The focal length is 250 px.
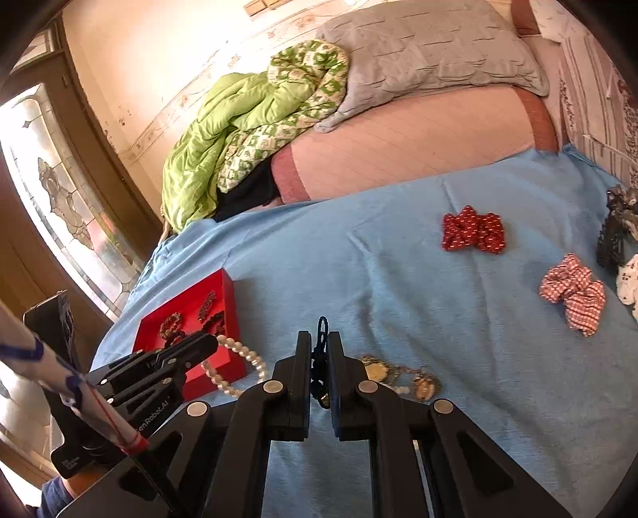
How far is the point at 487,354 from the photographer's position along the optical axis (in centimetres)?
17.6

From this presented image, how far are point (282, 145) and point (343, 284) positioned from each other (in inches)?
18.05

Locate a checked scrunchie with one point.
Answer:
(574,294)

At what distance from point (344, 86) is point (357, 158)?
0.195 metres

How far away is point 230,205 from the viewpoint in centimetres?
73.2

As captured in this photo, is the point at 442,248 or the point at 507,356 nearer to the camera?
the point at 507,356

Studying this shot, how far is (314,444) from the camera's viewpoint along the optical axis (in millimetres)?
180

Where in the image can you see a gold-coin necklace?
(398,379)

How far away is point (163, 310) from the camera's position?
440 millimetres

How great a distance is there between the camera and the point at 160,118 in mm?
800

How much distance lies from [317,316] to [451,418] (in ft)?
0.831

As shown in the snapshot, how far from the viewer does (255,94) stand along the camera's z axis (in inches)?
21.35

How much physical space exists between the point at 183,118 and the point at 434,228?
1.081 m

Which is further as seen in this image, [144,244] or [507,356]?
[144,244]

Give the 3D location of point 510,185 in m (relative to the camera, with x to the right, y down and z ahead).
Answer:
(0.358, -0.164, 0.319)

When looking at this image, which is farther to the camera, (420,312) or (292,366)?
(420,312)

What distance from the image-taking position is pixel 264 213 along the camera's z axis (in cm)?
62.9

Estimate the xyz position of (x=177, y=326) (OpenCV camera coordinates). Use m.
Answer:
(-0.263, 0.098, 0.409)

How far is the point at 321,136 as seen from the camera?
1.768 ft
